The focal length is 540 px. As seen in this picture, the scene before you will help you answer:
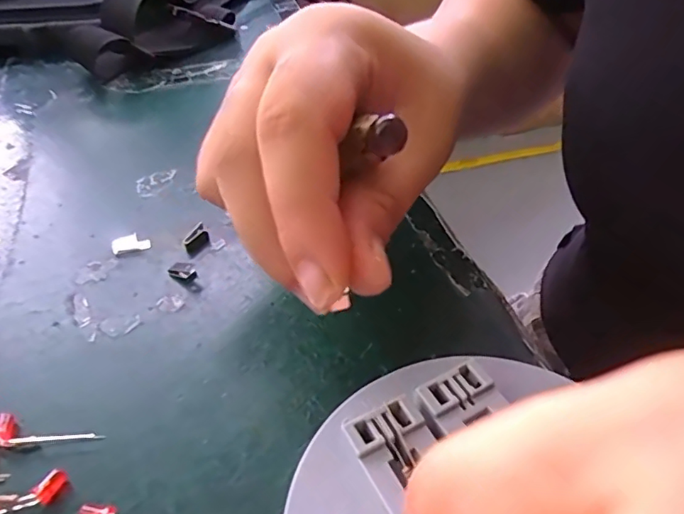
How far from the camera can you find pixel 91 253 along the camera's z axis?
22.5cm

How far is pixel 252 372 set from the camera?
0.182 m

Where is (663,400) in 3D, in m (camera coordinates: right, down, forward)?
(0.044, 0.020, 0.074)

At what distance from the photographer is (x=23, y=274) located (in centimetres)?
21.6

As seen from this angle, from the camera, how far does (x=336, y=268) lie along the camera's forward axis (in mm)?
128

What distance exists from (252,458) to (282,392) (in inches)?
0.91

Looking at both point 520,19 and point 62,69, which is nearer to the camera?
point 520,19

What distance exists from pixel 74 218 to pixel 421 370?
172mm

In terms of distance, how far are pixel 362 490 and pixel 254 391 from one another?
53 mm

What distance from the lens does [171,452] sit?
16.1 cm

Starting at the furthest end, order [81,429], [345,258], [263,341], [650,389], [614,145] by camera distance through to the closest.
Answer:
[614,145], [263,341], [81,429], [345,258], [650,389]

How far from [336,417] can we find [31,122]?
0.851 ft

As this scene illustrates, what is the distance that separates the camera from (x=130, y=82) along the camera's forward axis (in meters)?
0.334

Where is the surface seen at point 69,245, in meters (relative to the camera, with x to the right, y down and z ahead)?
(-0.117, -0.005, 0.230)

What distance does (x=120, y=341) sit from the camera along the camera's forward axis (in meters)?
0.191

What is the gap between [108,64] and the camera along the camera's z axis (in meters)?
0.330

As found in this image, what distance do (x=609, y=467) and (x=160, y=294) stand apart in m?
0.174

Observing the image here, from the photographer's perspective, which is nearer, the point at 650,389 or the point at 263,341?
the point at 650,389

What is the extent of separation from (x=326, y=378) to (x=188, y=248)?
86 mm

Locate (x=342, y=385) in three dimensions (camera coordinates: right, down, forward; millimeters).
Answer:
(0, 42, 178)

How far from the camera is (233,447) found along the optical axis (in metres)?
0.163

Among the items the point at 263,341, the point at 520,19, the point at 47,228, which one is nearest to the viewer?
the point at 263,341

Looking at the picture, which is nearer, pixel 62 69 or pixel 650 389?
pixel 650 389
